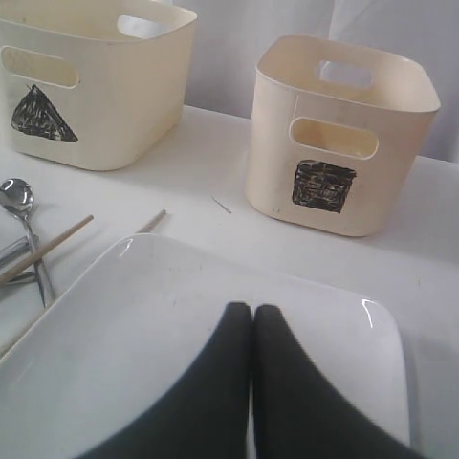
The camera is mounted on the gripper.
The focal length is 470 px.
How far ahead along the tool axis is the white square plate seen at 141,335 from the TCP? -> 17.9cm
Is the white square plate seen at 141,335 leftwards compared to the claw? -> yes
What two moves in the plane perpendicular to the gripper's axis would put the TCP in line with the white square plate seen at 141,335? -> 7.6cm to the left / 12.6cm down
